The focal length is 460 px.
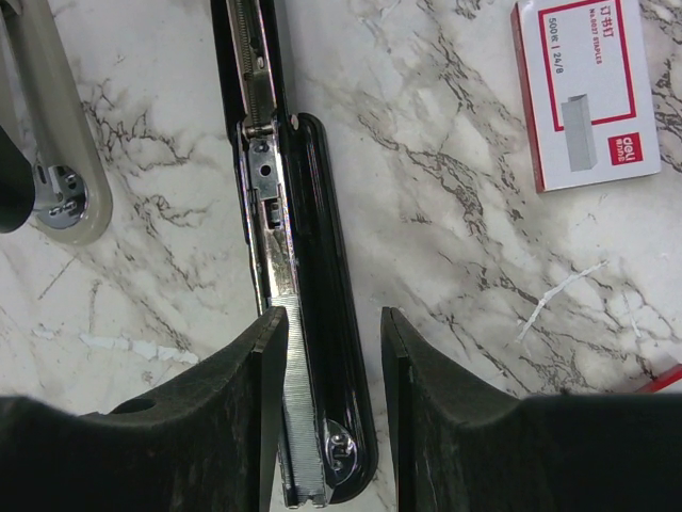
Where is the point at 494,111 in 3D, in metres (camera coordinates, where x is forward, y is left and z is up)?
(0.174, -0.059, 0.055)

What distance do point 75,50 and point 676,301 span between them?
0.272m

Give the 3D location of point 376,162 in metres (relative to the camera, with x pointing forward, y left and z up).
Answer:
(0.185, -0.014, 0.037)

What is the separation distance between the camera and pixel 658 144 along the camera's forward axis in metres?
0.153

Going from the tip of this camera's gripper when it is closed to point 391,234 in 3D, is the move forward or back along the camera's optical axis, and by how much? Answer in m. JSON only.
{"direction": "forward", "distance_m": 0.036}

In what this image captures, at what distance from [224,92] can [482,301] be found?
0.125 metres

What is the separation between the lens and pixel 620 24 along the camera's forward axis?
15.4 cm

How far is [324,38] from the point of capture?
18.8 centimetres

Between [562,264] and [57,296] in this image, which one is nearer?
[562,264]

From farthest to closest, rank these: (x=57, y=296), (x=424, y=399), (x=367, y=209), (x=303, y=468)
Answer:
(x=57, y=296), (x=367, y=209), (x=303, y=468), (x=424, y=399)

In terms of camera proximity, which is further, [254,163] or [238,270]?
[238,270]

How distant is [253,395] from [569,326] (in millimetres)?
130

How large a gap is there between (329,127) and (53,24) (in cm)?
14.3

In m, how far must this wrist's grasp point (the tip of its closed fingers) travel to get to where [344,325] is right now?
0.030

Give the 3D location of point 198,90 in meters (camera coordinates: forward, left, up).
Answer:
(0.200, 0.061, 0.072)

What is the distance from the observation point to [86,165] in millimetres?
206

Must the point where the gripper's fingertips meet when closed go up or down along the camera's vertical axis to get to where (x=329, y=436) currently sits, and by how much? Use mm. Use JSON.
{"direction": "down", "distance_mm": 48}

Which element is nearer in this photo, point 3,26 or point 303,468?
point 303,468

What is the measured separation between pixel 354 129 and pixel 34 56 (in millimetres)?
148

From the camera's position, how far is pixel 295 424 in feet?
0.538

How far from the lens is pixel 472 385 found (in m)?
0.082

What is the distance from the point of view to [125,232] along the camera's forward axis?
0.211m

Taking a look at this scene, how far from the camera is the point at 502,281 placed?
17.6 centimetres

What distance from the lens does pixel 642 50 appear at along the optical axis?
153 millimetres

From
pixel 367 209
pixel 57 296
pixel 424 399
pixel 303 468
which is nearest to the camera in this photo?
pixel 424 399

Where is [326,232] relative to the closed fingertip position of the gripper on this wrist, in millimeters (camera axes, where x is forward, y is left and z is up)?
(29, 4, 29)

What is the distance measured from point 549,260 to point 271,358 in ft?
0.377
